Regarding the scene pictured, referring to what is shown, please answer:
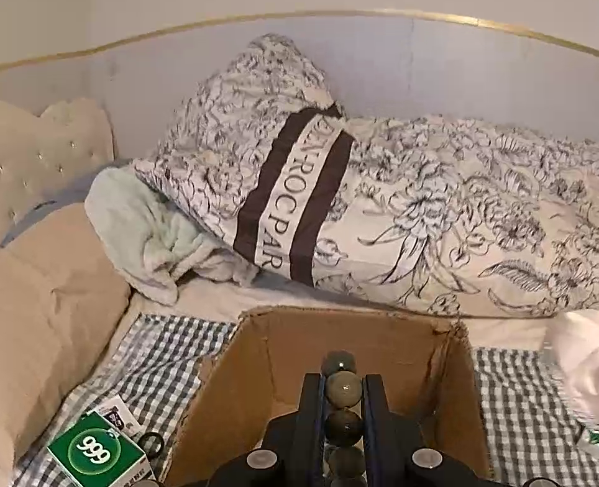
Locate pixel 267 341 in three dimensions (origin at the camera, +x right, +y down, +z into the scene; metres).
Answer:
(-0.037, 0.108, 0.415)

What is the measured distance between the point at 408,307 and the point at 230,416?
35.6cm

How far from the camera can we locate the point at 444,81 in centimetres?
113.0

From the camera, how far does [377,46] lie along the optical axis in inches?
44.87

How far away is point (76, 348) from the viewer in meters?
0.47

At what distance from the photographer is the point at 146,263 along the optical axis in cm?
64.0

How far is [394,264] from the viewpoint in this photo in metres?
0.56

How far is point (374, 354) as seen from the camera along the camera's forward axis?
0.39m

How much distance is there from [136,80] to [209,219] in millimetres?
1150

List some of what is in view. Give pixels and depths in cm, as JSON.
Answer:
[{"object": "open cardboard box", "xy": [286, 354], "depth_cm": 41.8}, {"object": "floral duvet", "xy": [479, 224], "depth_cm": 58.0}]

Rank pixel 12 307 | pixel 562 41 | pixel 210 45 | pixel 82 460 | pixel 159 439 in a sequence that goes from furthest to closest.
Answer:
1. pixel 210 45
2. pixel 562 41
3. pixel 12 307
4. pixel 159 439
5. pixel 82 460

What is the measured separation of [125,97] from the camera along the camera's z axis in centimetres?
144.8

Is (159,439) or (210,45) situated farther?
(210,45)

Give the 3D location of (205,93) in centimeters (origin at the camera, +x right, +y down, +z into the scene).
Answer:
(-23.6, -37.5, 88.5)

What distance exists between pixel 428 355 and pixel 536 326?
32.5 cm

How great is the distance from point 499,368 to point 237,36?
1.31 meters

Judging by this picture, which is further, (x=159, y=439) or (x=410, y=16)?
(x=410, y=16)

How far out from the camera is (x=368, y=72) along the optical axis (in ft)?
3.89
